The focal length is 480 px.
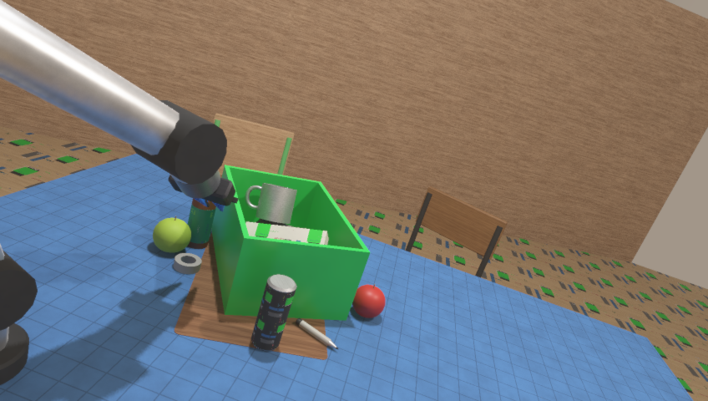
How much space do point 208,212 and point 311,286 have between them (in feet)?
1.02

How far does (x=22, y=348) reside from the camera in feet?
2.19

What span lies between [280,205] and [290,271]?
0.819ft

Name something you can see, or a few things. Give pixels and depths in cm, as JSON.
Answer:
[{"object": "mug", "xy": [273, 202], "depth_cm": 113.9}, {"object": "marker", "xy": [315, 333], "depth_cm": 94.0}, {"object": "can", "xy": [273, 312], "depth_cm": 83.4}]

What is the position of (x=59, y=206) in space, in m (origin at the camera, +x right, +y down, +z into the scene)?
(-0.682, 0.014, 1.108)

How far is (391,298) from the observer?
3.878 feet

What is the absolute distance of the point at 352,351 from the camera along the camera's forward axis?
944 millimetres

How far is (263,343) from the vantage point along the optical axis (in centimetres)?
85.6

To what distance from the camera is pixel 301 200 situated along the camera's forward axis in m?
1.29

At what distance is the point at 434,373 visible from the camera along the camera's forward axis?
0.96 metres

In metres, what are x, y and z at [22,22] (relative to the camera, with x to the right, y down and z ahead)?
(-0.341, -0.183, 0.492)

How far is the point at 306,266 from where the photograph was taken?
0.94 meters

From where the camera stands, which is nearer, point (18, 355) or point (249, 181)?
point (18, 355)

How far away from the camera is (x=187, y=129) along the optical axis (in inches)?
25.21

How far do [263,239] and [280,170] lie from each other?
1773 mm

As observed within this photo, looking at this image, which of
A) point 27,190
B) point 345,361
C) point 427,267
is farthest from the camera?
point 427,267

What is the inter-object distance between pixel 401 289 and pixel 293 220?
13.56 inches

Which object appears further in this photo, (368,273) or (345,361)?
(368,273)
